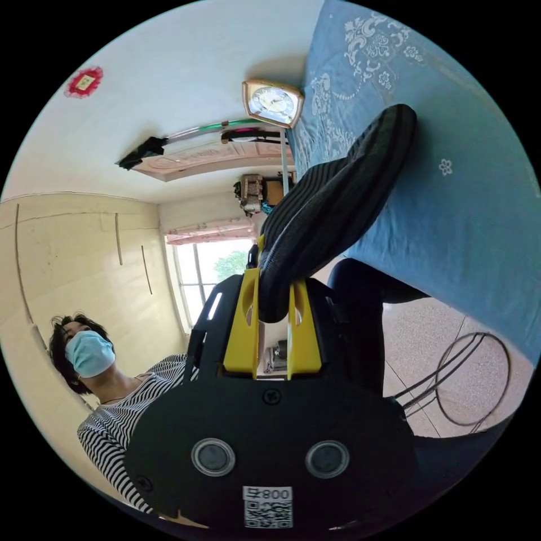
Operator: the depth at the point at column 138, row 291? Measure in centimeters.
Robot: 286.7
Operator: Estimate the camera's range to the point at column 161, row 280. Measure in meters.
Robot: 3.708
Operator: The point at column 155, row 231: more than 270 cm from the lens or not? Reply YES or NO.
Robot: YES.
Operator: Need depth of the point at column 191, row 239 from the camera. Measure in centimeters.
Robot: 364.3
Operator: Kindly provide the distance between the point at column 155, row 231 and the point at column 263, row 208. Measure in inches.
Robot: 116.1
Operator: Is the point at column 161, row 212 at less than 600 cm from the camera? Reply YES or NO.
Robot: YES.
